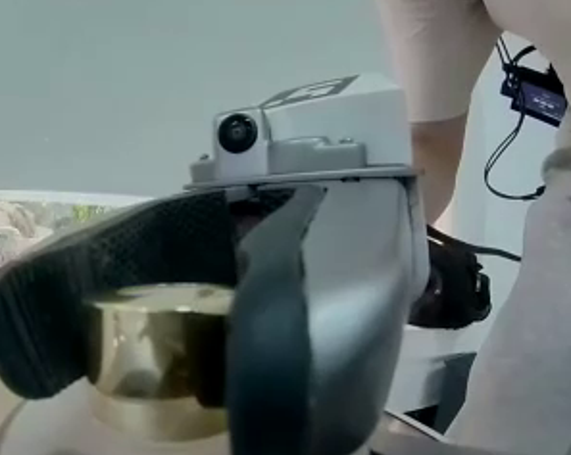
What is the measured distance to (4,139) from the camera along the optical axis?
0.547 metres

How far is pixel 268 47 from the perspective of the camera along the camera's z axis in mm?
943

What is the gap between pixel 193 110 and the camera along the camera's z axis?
0.814 meters

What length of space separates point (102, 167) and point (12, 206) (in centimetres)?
28.6

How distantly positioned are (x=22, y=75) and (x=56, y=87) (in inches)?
4.67

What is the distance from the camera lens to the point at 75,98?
2.138ft

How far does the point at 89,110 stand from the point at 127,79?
146mm

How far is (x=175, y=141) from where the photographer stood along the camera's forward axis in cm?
78.7

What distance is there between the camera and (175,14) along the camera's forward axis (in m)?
0.802

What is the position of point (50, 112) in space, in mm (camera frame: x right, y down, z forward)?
(-609, -358, 616)

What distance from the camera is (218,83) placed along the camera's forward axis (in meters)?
0.855

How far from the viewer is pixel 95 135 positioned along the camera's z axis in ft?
2.223

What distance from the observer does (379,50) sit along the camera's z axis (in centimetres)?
118.3

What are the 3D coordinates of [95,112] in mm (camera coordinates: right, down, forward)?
(-497, -349, 679)

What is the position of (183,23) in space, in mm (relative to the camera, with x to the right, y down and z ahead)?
(-266, -658, 812)
